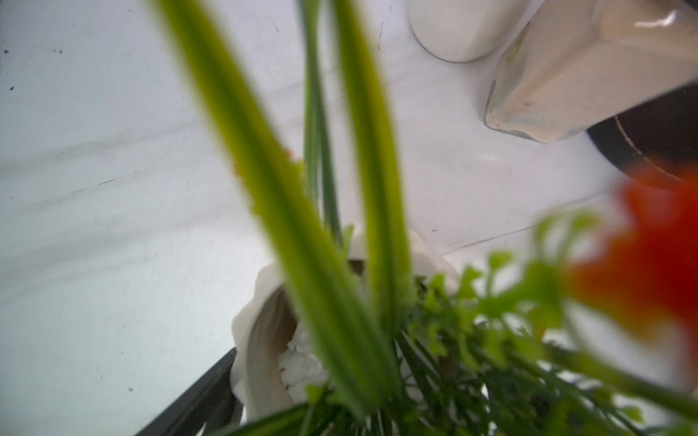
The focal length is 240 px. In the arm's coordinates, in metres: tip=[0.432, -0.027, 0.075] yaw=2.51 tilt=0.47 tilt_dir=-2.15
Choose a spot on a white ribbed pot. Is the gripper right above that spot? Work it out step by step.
White ribbed pot: pixel (253, 385)
Where the gripper would land: (361, 303)
Error right in the picture ≈ -0.035 m
Error up in the picture ≈ -0.002 m
Picture right, in the arm's axes = (cos(yaw), sin(yaw)) = (cos(2.51), sin(2.51)) = (-0.807, 0.590)
Picture up, in the arm's axes = (-sin(yaw), cos(yaw)) = (-0.590, -0.807)
Move = error right * picture right + error up * picture up = -0.035 * (-0.807, 0.590) + (-0.002) * (-0.590, -0.807) = (0.029, -0.019) m
Goal = tip + move = (0.432, -0.027) + (0.029, -0.019) = (0.461, -0.046) m
Distance to move = sqrt(0.029^2 + (-0.019)^2) = 0.035 m
Lined up (within 0.02 m)? 0.035 >= 0.02, so no
